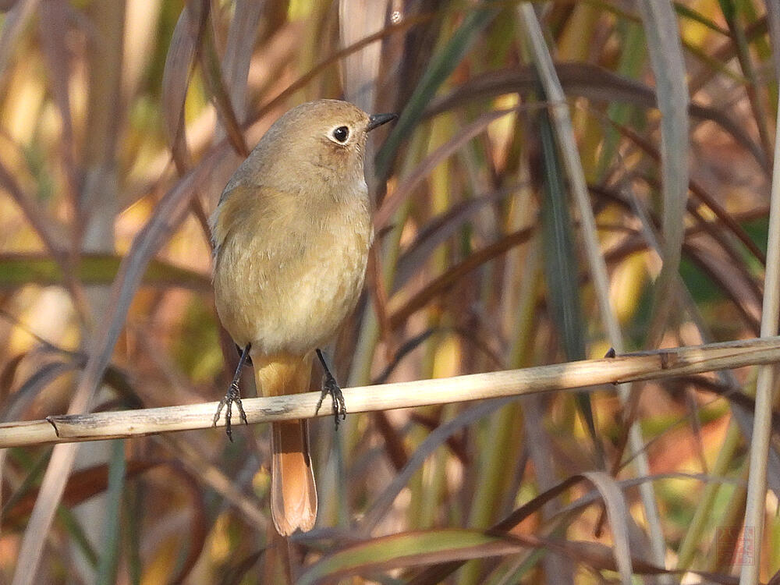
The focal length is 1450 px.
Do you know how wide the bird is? 45 millimetres
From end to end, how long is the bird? 132 millimetres
